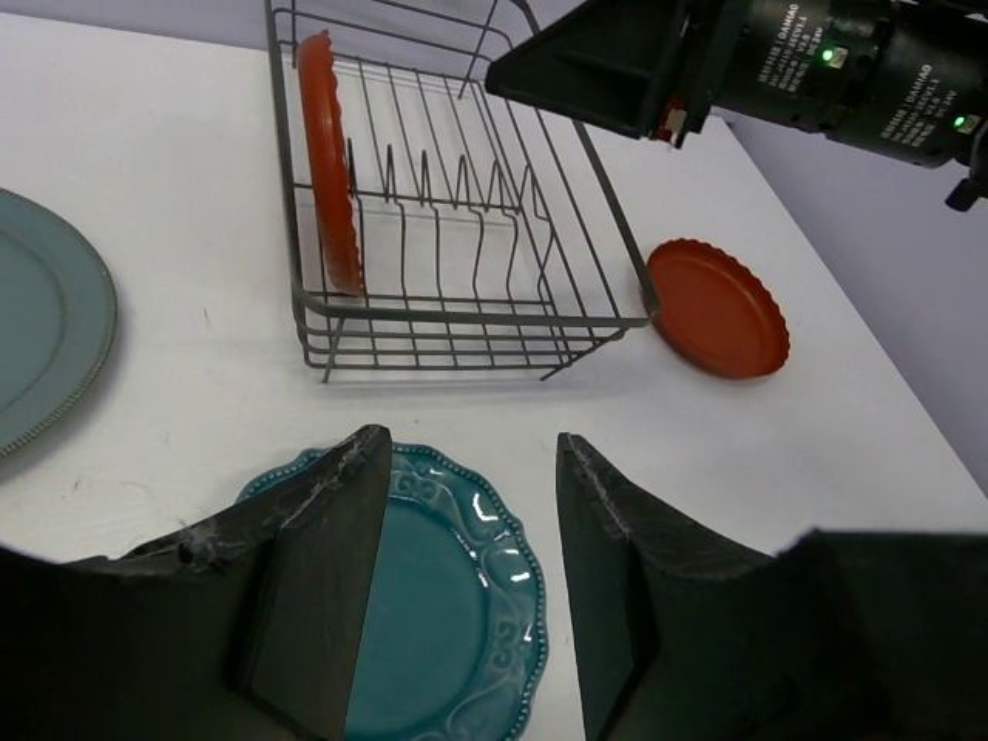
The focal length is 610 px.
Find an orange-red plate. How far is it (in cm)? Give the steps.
Position in the image: (718, 317)
Edge pixels: (654, 252), (773, 371)
Span in pixels = √((773 − 654)² + (371 − 252)²) = 168 px
Actual span ≈ 16.9 cm
Distance from the camera = focal length × actual span ÷ span in pixels = 610 × 16.9 ÷ 168 = 61.4 cm
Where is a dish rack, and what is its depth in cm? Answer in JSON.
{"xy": [502, 258], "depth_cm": 55.0}
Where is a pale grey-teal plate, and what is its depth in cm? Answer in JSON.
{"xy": [56, 286], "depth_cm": 37.5}
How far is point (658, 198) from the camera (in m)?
0.70
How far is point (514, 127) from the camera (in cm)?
66.3
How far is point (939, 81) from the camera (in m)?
0.24
